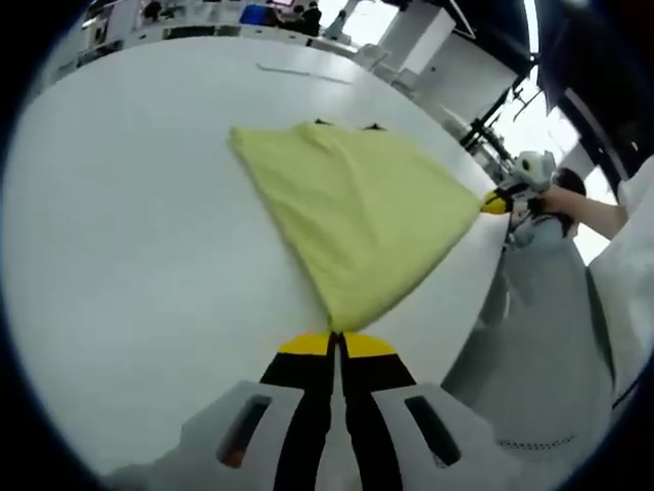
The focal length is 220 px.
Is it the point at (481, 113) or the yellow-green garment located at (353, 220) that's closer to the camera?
the yellow-green garment located at (353, 220)
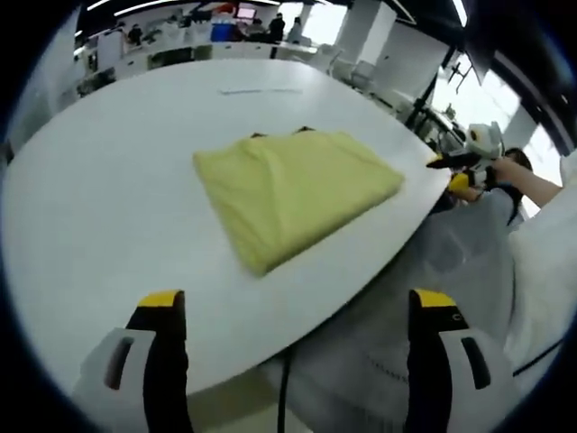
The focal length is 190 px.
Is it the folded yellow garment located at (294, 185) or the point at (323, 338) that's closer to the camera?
the point at (323, 338)
